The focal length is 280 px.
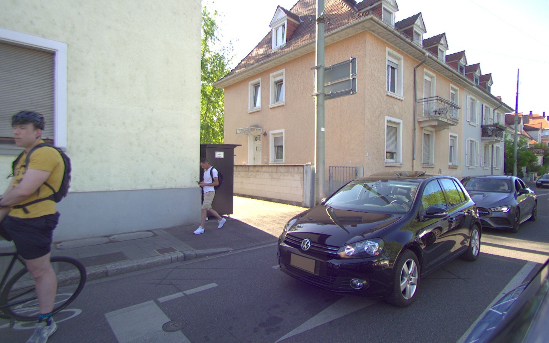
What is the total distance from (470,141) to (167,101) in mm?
22337

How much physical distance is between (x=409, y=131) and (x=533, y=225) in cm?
754

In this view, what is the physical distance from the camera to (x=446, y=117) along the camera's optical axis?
50.0ft

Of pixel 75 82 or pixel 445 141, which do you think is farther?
pixel 445 141

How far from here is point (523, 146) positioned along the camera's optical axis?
33012mm

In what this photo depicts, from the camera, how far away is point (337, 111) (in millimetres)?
13198

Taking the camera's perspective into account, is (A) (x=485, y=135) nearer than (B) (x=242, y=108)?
No

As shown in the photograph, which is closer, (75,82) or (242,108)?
(75,82)

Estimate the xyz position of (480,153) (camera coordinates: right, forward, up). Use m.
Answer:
(16.67, 22.61, 1.14)

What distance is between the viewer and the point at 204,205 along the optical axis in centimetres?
640

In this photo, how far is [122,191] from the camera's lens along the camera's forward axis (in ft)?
19.8

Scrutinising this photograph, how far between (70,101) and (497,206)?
992cm

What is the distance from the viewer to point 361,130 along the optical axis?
12245 mm

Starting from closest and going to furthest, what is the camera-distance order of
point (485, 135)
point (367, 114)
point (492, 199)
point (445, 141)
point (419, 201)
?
point (419, 201), point (492, 199), point (367, 114), point (445, 141), point (485, 135)

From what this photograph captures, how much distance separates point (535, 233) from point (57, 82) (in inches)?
433

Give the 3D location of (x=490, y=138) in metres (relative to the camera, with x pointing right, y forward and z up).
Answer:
(18.13, 23.40, 2.33)

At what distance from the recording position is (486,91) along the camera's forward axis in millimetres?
22025

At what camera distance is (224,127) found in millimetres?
20937

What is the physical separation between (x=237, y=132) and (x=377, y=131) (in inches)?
343

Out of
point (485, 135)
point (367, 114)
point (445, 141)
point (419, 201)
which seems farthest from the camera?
point (485, 135)

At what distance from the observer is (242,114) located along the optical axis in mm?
19200

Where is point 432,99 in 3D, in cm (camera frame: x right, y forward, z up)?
(967, 1694, 395)

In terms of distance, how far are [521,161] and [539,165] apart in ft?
56.2
